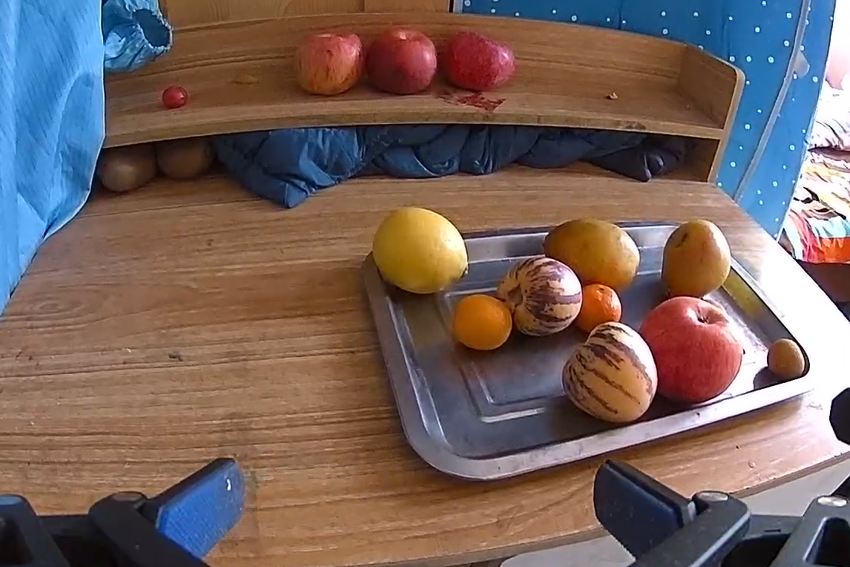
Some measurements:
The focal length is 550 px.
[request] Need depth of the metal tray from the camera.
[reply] approximately 30.6cm
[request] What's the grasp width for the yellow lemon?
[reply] approximately 5.8cm
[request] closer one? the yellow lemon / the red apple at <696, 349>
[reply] the red apple
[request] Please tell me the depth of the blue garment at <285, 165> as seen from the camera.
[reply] approximately 45.4cm
